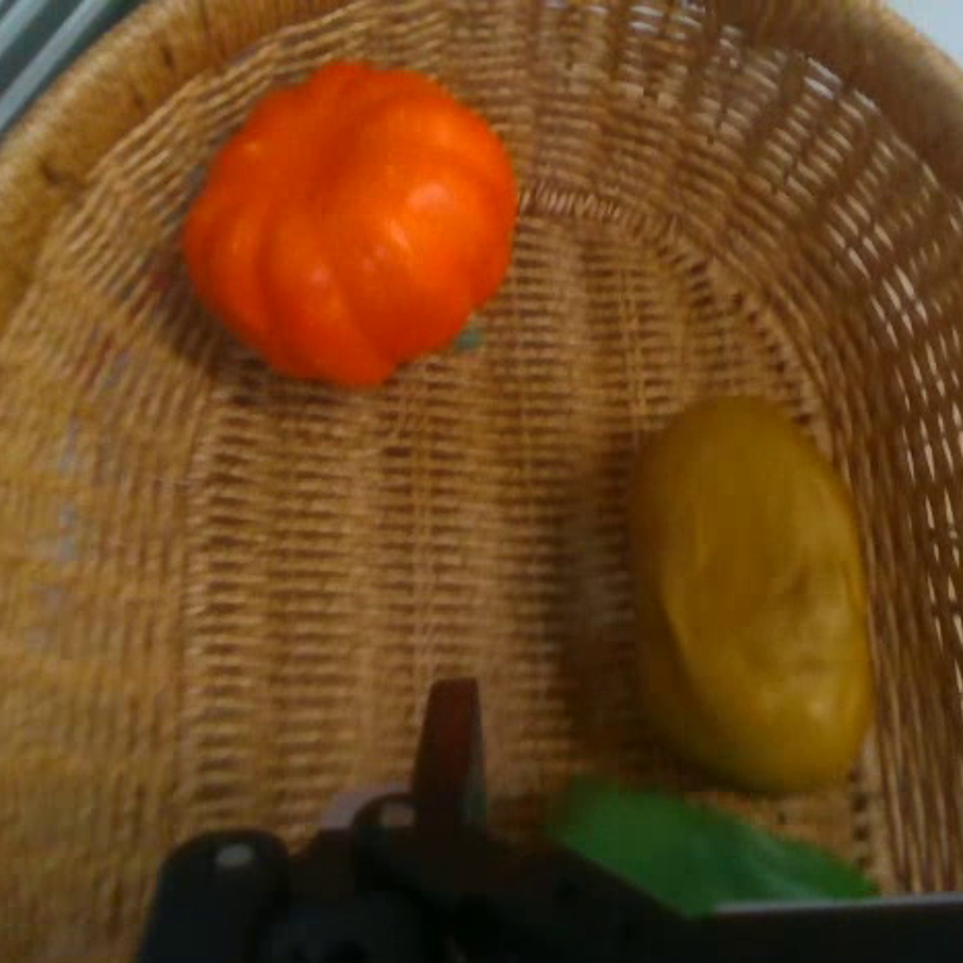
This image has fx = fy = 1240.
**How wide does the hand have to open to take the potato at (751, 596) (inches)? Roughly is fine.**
2 inches

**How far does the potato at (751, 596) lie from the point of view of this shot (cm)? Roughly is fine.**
27 centimetres

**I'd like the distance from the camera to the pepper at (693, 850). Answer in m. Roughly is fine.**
0.25 metres

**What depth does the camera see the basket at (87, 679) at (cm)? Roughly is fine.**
29 centimetres

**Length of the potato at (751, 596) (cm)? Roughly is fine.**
9 centimetres

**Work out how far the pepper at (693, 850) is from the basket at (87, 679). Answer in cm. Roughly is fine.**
15 centimetres

